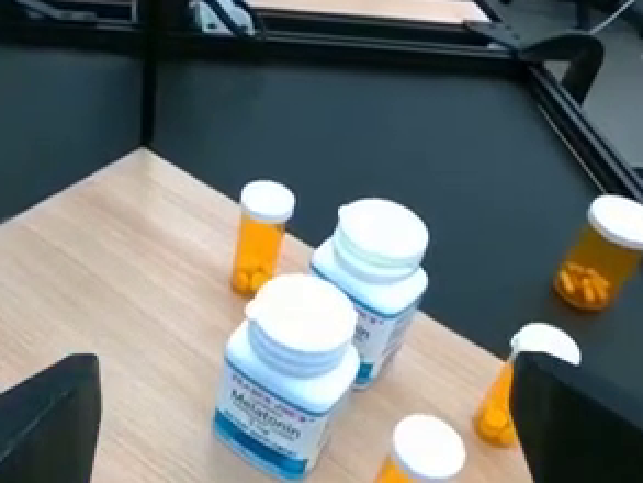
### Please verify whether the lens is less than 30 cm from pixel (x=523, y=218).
no

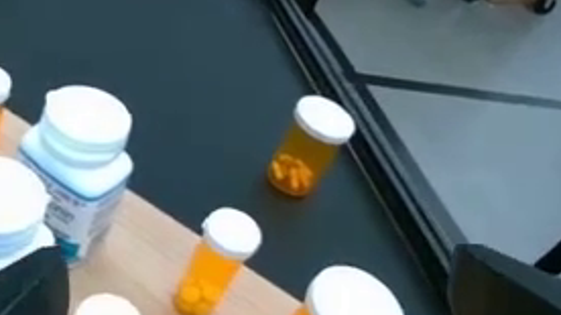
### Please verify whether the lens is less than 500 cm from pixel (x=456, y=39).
yes

